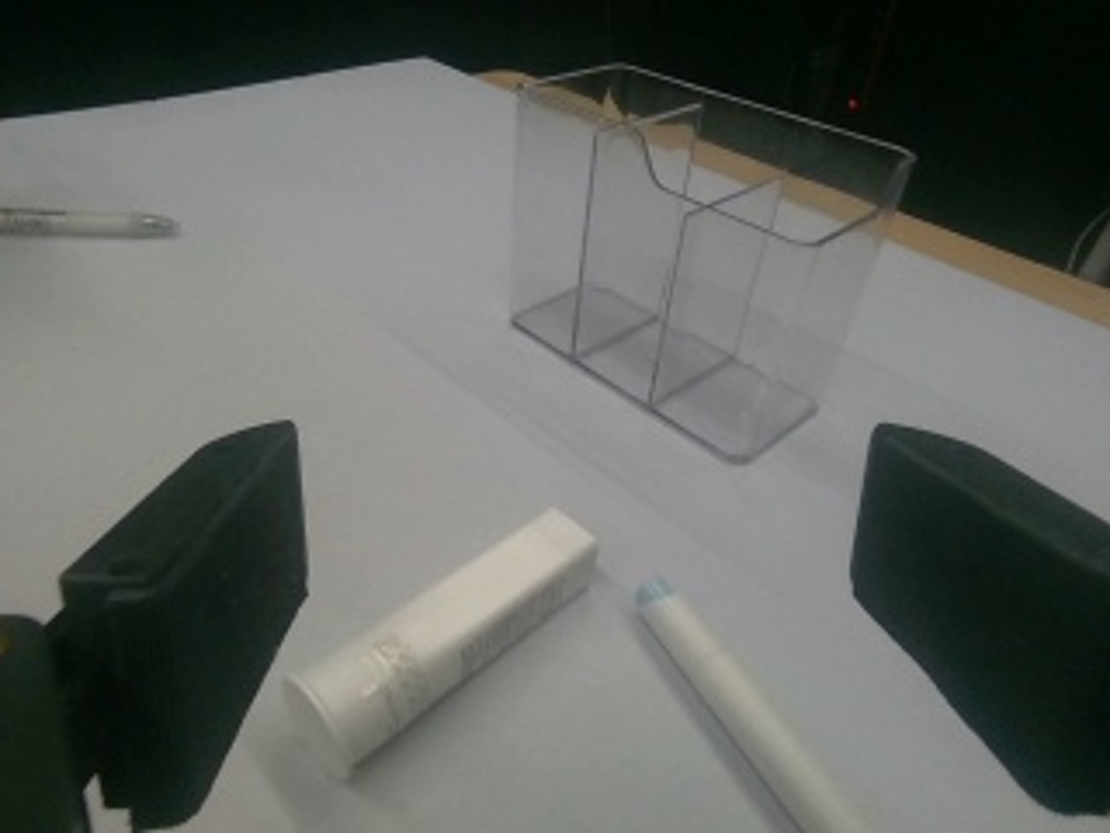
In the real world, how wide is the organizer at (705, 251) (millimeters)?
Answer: 131 millimeters
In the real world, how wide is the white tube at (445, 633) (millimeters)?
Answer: 24 millimeters
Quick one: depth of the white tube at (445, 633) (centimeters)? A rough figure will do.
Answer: 18 centimeters
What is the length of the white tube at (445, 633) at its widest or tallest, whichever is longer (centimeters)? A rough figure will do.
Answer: 9 centimeters
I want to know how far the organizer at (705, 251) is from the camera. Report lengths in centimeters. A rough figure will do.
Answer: 24 centimeters
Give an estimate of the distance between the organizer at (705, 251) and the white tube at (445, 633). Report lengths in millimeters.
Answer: 144 millimeters
